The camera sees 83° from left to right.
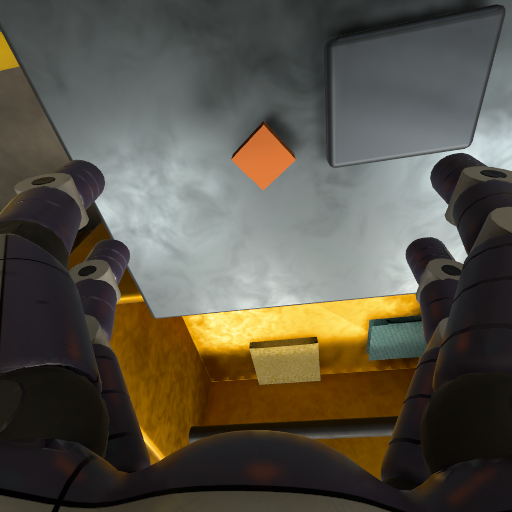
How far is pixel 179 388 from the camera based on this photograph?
1.53m

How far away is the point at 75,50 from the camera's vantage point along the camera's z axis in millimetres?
279

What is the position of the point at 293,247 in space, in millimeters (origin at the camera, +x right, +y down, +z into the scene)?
(53, -12, 404)

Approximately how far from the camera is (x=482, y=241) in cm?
10.6

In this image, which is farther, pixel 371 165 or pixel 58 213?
pixel 371 165

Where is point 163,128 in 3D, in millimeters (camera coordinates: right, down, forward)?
(-102, -141, 318)

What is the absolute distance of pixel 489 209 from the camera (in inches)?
4.52

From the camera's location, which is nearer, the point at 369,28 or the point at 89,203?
the point at 89,203

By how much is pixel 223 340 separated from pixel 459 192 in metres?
1.77

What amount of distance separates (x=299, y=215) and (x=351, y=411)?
1.78m

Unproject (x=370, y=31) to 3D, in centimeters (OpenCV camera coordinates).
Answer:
(10.0, -19.6, 25.0)

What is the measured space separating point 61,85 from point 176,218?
18.0 cm

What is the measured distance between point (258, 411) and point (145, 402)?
89.0 cm

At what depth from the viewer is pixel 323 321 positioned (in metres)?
1.67

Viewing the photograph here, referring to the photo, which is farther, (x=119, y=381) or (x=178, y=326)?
(x=178, y=326)

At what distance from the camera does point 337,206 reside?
367 millimetres

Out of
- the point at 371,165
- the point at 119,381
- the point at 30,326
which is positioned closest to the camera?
the point at 30,326

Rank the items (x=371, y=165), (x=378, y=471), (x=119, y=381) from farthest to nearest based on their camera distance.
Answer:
(x=378, y=471) → (x=371, y=165) → (x=119, y=381)

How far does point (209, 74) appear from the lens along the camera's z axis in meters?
0.29

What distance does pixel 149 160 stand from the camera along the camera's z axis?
0.34m

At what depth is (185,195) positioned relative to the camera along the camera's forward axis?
14.30 inches

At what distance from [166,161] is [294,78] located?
0.547 feet

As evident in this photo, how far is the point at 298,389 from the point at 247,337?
53.0 cm
